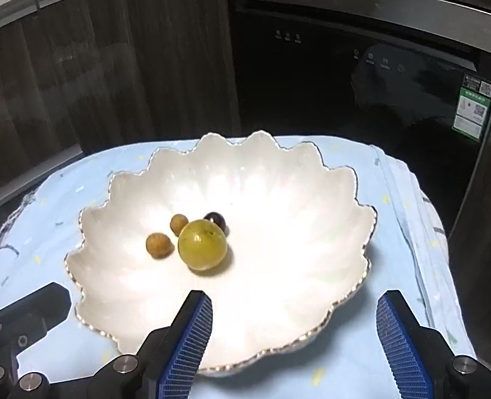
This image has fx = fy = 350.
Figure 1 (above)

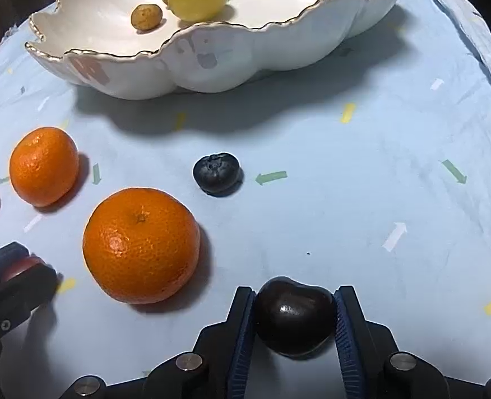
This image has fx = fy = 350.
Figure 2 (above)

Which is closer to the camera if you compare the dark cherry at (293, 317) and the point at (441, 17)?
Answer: the dark cherry at (293, 317)
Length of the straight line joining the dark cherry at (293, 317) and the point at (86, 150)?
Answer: approximately 16.3 centimetres
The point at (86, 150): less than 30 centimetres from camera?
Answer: yes
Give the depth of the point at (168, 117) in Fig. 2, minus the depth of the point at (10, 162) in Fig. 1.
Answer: -41.1 centimetres
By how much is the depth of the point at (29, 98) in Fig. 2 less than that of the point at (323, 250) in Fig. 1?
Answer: 6.7 centimetres
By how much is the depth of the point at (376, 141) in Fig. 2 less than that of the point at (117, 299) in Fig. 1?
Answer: 13.9 centimetres
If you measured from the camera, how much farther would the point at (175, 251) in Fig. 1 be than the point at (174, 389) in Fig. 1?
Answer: approximately 28.2 centimetres
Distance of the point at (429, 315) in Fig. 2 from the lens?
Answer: approximately 11.1 centimetres
